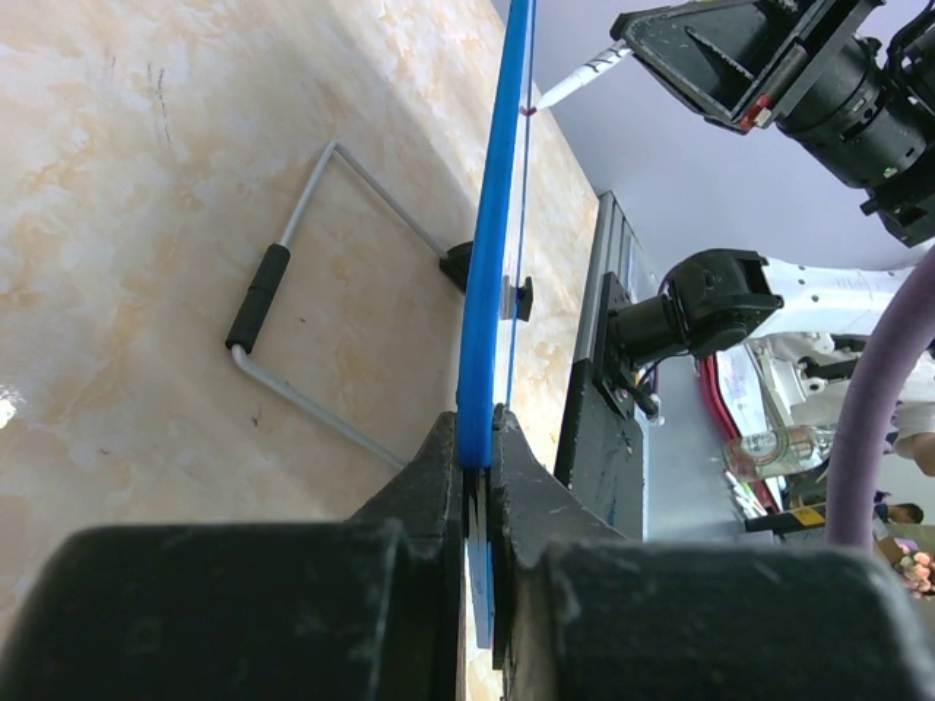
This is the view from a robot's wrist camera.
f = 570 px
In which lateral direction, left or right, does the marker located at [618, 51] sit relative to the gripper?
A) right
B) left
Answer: A) right
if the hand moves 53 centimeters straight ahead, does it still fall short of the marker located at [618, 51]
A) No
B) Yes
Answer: A) No
